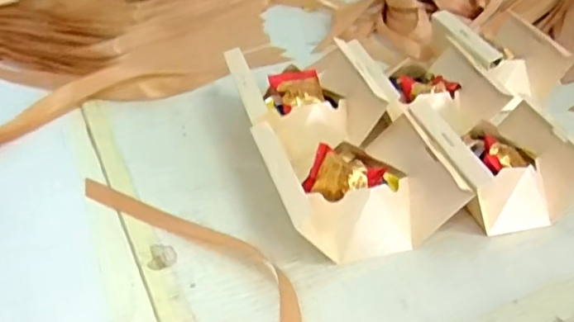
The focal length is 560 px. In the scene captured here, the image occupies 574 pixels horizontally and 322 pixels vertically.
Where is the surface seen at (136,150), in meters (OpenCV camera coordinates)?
(-0.150, -0.010, 0.559)

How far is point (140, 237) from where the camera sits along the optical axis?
18.75 inches

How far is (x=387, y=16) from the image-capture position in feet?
2.58

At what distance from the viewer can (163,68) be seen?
0.66 meters

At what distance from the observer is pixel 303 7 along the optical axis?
2.747ft

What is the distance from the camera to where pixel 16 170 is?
0.53 meters

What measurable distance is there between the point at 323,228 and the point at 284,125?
0.413 ft

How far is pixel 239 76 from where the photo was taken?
0.56 meters

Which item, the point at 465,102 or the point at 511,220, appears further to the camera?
the point at 465,102

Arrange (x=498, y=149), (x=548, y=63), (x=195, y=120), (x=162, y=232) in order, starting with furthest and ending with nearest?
1. (x=548, y=63)
2. (x=195, y=120)
3. (x=498, y=149)
4. (x=162, y=232)

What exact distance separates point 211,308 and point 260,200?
0.12 metres

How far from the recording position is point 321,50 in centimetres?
74.3

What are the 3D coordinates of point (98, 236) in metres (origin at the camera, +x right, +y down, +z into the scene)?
(-0.159, 0.064, 0.474)

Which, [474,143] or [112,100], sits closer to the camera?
[474,143]

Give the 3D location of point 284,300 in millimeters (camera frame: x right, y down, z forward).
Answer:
(-2, 108, 434)

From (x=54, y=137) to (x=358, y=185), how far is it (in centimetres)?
31.0

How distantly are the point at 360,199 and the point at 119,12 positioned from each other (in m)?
0.47

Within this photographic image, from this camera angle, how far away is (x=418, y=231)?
494 mm

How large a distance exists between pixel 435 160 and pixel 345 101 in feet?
0.44

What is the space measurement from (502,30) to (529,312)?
42.3 centimetres

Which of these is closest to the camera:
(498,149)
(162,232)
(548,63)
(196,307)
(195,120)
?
(196,307)

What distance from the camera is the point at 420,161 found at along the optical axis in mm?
516

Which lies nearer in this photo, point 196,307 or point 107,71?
point 196,307
